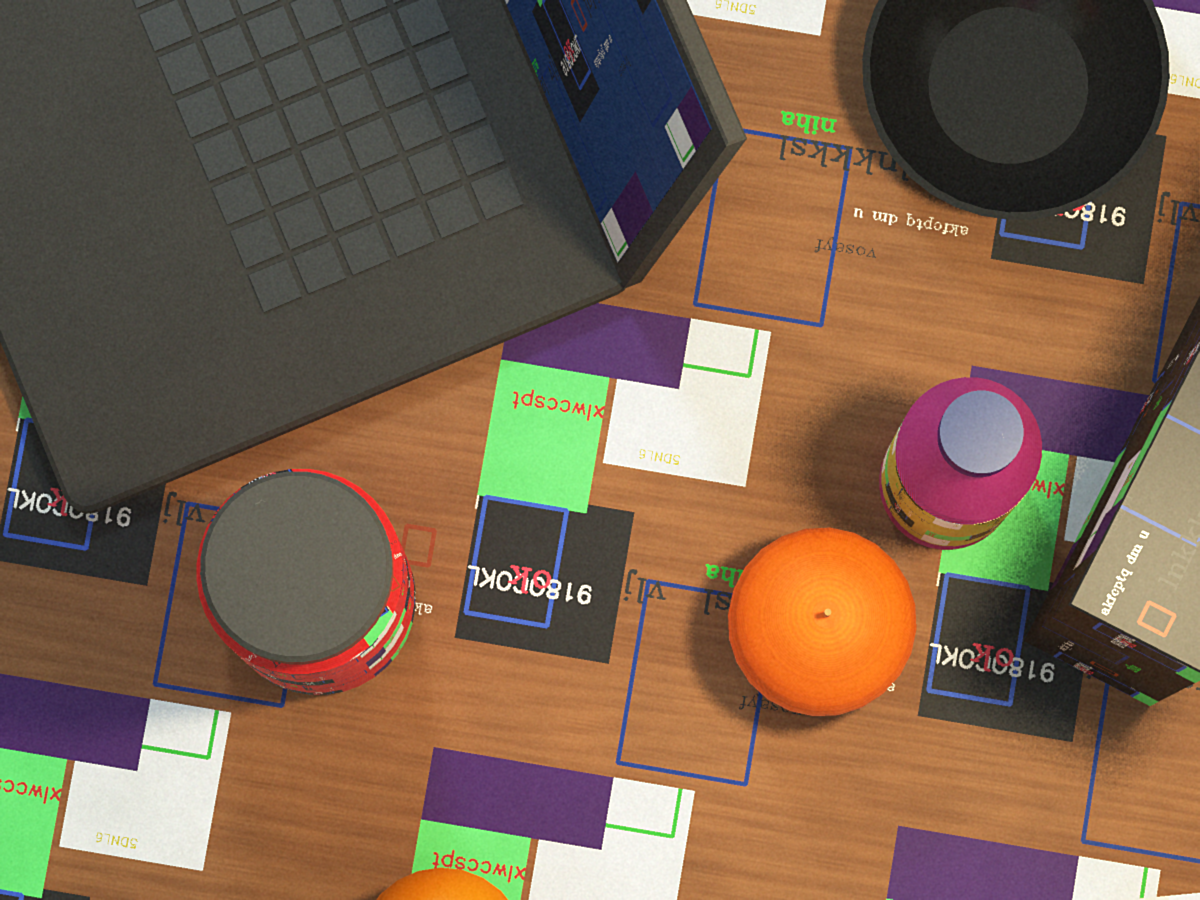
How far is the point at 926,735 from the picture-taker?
1.67 m

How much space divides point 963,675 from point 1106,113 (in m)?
0.23

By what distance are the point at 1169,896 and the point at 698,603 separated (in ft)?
0.71

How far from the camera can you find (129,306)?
1684mm

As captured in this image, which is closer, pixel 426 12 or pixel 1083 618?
pixel 1083 618

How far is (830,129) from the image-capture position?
5.593 ft

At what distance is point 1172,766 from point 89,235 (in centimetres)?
47.5

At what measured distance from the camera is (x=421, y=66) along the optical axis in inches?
66.72

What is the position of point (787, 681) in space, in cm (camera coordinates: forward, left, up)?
(162.2, -7.1, -8.8)

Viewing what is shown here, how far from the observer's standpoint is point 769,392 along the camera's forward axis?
1691 mm

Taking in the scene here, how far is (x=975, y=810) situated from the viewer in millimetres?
1671

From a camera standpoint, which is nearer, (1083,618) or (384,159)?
(1083,618)

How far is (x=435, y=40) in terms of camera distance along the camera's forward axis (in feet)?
5.57

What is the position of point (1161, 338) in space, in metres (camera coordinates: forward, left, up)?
(1.694, -0.223, 0.044)

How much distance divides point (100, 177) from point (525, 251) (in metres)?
0.17

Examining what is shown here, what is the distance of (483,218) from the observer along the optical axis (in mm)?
1688
